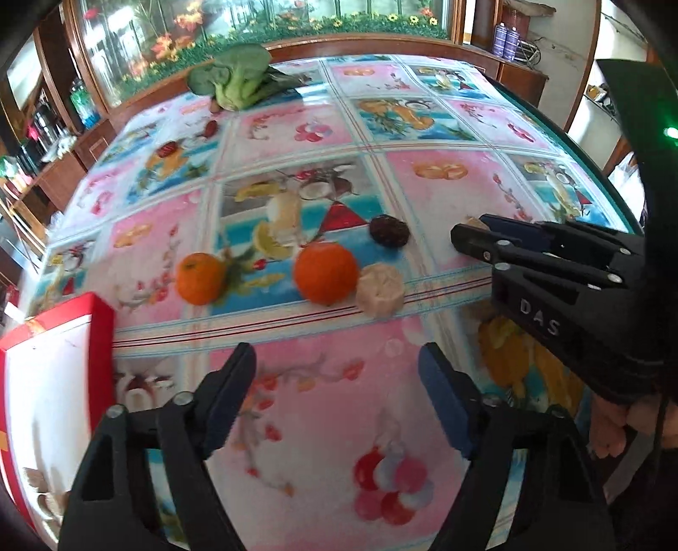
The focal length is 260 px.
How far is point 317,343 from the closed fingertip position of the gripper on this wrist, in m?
0.010

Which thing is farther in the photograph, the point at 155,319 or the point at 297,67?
the point at 297,67

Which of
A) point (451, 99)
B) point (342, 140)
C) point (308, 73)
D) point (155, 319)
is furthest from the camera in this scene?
point (308, 73)

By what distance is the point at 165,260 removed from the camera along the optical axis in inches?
6.60

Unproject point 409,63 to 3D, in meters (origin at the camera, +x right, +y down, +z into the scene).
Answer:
(0.137, -0.406, 0.349)

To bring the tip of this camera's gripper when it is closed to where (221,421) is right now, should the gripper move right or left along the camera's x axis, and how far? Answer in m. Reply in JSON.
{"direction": "left", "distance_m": 0.038}

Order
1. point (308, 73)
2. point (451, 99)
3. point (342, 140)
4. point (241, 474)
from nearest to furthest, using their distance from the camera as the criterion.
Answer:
point (241, 474) < point (342, 140) < point (451, 99) < point (308, 73)

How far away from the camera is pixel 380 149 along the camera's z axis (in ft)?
0.703

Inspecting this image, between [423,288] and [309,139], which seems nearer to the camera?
[423,288]

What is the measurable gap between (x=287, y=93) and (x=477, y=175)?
29.3 centimetres

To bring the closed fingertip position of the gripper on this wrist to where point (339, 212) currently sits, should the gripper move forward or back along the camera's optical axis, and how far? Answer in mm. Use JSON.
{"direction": "forward", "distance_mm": 47}

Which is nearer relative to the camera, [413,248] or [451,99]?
[413,248]

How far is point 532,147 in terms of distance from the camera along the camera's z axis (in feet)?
0.757

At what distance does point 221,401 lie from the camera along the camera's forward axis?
0.075 m

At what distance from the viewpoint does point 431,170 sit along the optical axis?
198 mm

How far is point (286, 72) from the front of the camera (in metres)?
0.347

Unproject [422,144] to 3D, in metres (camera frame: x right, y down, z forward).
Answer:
(0.083, -0.131, 0.219)

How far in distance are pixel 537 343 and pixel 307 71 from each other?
1.598 feet

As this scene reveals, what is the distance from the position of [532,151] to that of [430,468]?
0.345m

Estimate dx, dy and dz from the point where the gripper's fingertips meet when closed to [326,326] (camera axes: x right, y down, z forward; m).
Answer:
(-0.005, -0.010, 0.007)

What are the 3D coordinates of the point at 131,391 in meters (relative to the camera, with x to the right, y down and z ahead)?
(-0.133, 0.073, 0.118)

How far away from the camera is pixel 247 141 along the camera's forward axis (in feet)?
0.788

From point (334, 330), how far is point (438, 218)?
0.107m

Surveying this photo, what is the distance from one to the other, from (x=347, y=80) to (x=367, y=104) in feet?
0.358

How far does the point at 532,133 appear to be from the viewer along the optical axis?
0.253 metres

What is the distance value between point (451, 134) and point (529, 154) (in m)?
0.106

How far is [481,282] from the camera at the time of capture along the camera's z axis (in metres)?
0.145
